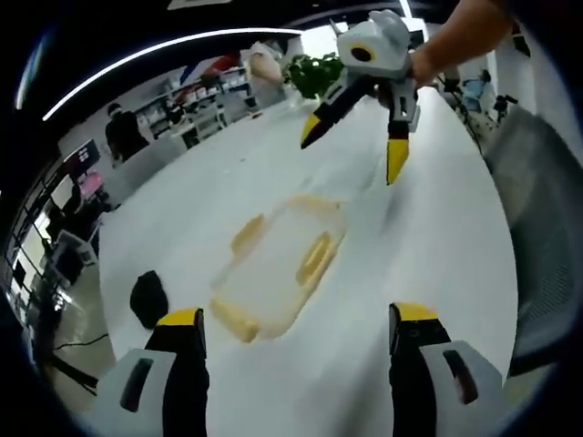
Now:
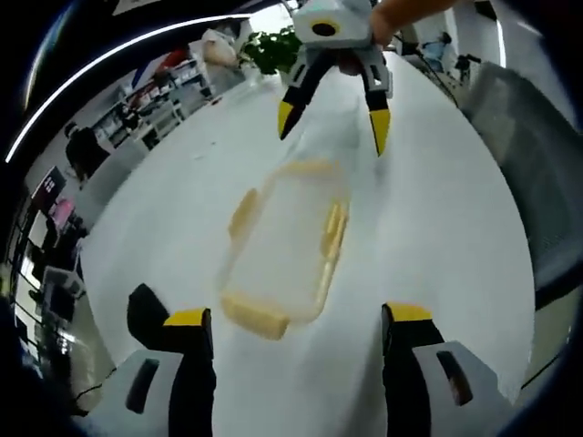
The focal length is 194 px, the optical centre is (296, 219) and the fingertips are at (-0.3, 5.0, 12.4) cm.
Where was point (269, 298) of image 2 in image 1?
[249, 308]
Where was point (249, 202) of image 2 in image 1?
[253, 226]
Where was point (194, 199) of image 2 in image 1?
[213, 209]
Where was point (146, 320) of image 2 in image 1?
[147, 302]
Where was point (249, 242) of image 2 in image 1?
[247, 259]
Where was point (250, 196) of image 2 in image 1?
[256, 220]
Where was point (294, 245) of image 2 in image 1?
[282, 269]
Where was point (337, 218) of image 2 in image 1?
[321, 253]
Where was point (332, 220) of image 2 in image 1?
[313, 255]
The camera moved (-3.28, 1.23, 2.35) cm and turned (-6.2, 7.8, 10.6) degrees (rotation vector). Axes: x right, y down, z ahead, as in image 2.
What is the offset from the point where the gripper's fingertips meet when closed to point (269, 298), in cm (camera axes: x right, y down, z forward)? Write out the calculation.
In image 1: (249, 308)
Lens distortion: small
Without the rotation = (249, 308) rotated by (6.2, -7.8, -10.6) degrees = (238, 296)
Disparity in x = 238 - 269 = -31 px
Pixels from centre = 238 - 296 = -58 px
Depth = (focal length · move right - pixels from centre · move ahead) / disparity = (194 · (-3.28) - (-58) · 2.35) / (-31) = (-636.32 - (-136.3)) / (-31) = -500.02 / (-31) = 16.1 cm
Right of the camera ≈ -2.4 cm
Down from the camera ≈ 7.0 cm
From the fingertips = (right, down, depth) - fingertips = (-2.4, 7.0, 16.1) - (-0.3, 5.0, 12.4) = (-2.1, 2.0, 3.7) cm
Is that point where the fingertips would close? no
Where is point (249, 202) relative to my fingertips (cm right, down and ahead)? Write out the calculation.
In image 1: (253, 226)
Lens distortion: small
Without the rotation = (253, 226) rotated by (6.2, -7.8, -10.6) degrees = (225, 216)
Disparity in x = 225 - 249 = -24 px
Pixels from centre = 225 - 296 = -71 px
Depth = (focal length · move right - pixels from centre · move ahead) / disparity = (194 · (-3.28) - (-71) · 2.35) / (-24) = (-636.32 - (-166.85)) / (-24) = -469.47 / (-24) = 19.6 cm
Right of the camera = (x - centre x) · depth / focal length = (249 - 296) · 19.6 / 194 = -4.7 cm
Down from the camera = (y - centre y) · depth / focal length = (202 - 219) · 19.6 / 194 = -1.7 cm
From the fingertips = (right, down, depth) - fingertips = (-4.7, -1.7, 19.6) - (-0.3, 5.0, 12.4) = (-4.4, -6.7, 7.2) cm
Is that point where the fingertips would close? no
